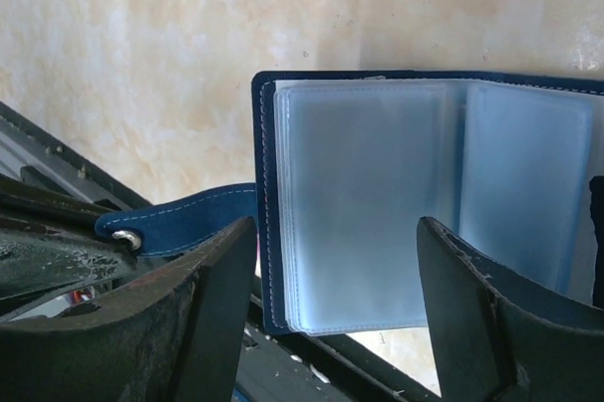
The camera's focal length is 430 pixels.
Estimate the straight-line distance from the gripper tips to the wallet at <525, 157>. 2.5 in
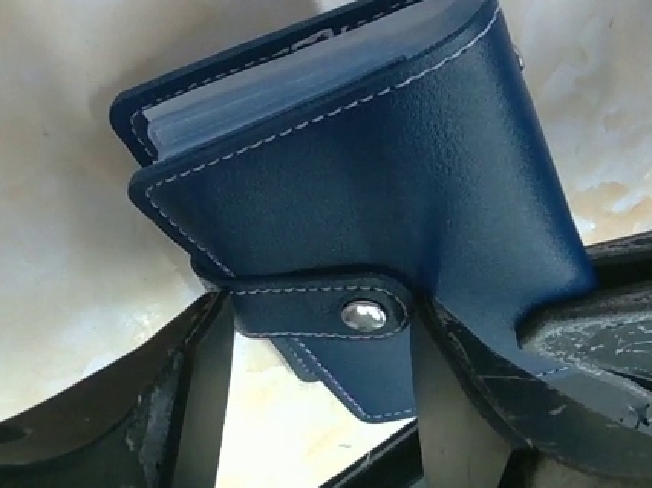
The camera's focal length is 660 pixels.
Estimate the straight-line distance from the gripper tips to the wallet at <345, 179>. 1.6 in
